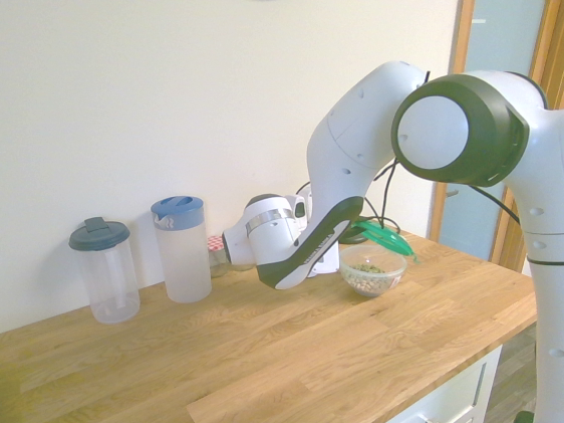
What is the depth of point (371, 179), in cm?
56.0
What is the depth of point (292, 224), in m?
0.718
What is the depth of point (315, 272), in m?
0.881
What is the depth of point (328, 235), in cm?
60.2
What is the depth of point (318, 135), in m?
0.544
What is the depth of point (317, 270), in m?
0.880
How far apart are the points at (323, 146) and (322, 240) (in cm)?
14.8
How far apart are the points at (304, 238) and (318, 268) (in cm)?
27.0
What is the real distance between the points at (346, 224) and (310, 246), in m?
0.065
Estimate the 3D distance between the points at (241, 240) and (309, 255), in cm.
17.0
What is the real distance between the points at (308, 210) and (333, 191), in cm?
27.4
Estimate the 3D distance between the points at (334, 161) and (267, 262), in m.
0.236
